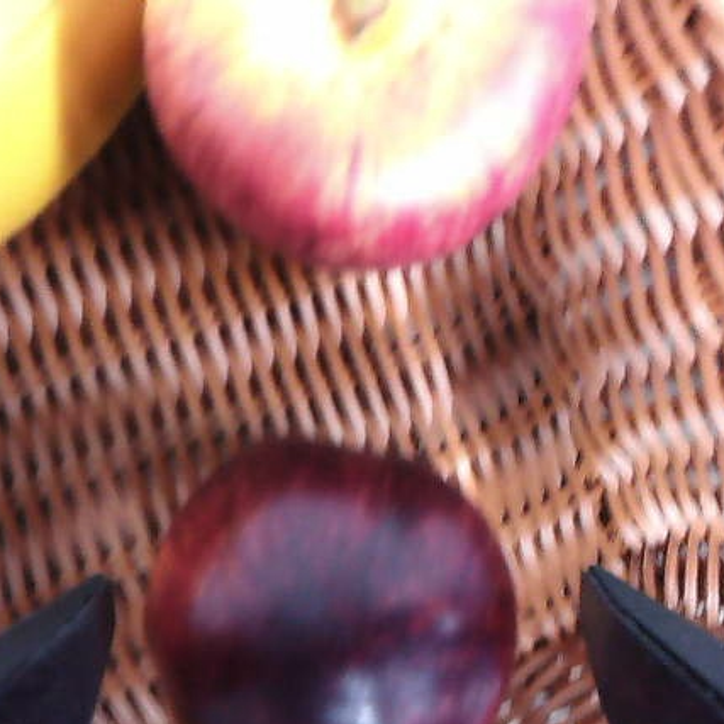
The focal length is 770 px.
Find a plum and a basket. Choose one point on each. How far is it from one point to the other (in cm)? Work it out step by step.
Plum: at (334, 624), depth ≈ 10.5 cm
Basket: at (677, 390), depth ≈ 14.9 cm
Difference in the image plane ≈ 7.3 cm
Depth difference = 14.9 - 10.5 = 4.4 cm
Distance = √(difference in the image plane² + depth difference²) = √(7.3² + 4.4²) = 8.5 cm
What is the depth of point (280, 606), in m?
0.104
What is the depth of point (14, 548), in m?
0.161
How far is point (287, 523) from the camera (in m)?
0.111
